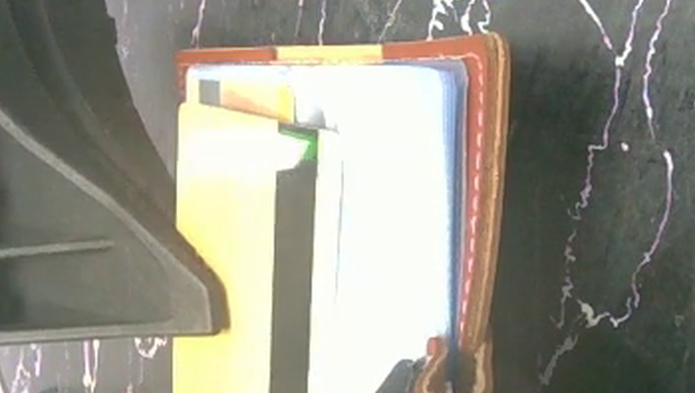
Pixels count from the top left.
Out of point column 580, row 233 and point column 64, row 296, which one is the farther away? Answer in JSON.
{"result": "point column 64, row 296"}
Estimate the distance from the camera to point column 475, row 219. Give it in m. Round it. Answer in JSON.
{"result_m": 0.13}
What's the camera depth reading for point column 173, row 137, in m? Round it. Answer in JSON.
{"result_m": 0.29}
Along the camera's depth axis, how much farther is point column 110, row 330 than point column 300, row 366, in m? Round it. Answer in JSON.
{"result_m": 0.03}
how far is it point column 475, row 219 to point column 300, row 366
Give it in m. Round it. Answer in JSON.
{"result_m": 0.07}
